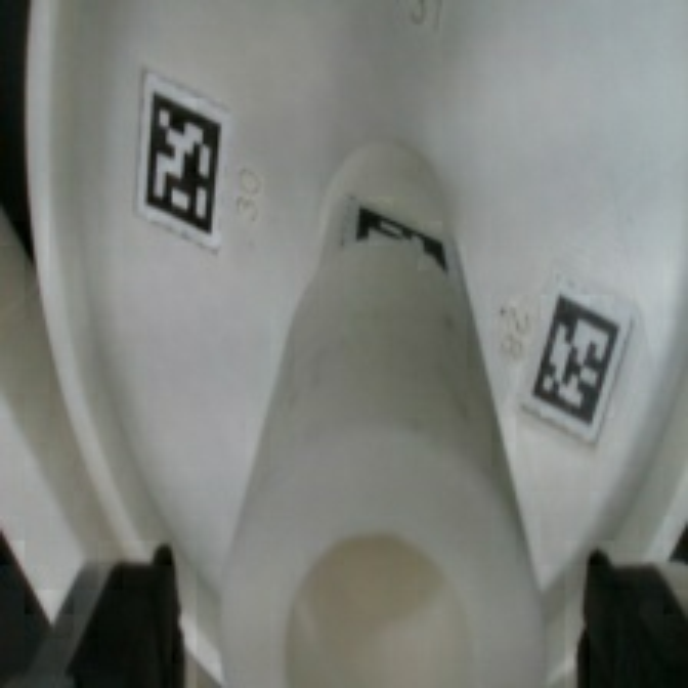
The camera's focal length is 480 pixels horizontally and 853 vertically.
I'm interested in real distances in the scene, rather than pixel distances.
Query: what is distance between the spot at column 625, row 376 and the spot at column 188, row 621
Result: 15.1 centimeters
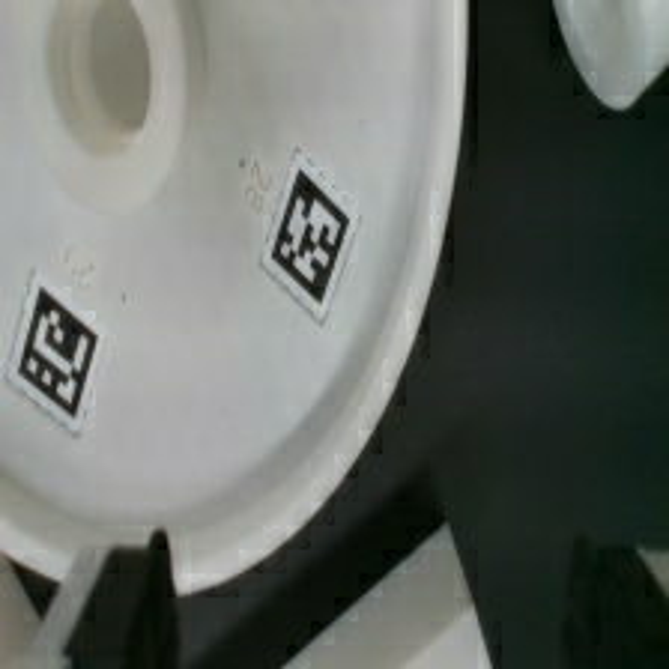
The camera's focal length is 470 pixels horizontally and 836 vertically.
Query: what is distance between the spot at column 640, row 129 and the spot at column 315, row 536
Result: 15.0 centimeters
